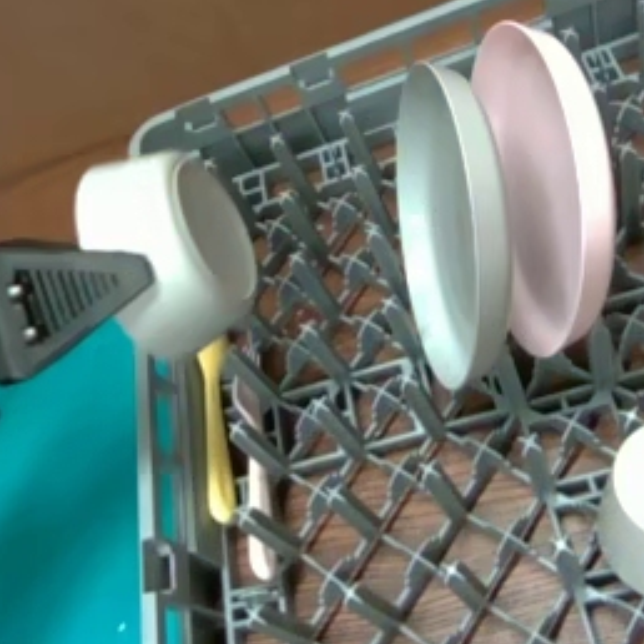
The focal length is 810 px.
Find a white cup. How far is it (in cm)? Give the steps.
Pixel: (156, 210)
Opposite edges: (127, 161), (215, 338)
Span in the image = sqrt((215 - 127)^2 + (338 - 161)^2) = 198 px
True span: about 10.2 cm
Distance = focal length * true span / span in the image = 810 * 10.2 / 198 = 41.7 cm
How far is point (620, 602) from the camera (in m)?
0.414
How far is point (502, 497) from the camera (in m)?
0.481
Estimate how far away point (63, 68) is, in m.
0.713
